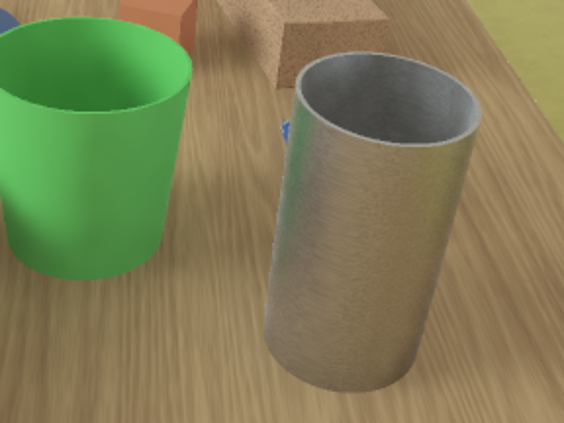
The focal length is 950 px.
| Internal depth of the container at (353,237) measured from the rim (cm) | 9.7 |
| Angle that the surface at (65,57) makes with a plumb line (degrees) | 5 |
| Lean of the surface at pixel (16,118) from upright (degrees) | 5 |
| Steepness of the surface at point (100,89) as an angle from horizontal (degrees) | 85 |
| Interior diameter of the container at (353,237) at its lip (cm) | 5.6 |
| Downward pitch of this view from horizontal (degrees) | 36 |
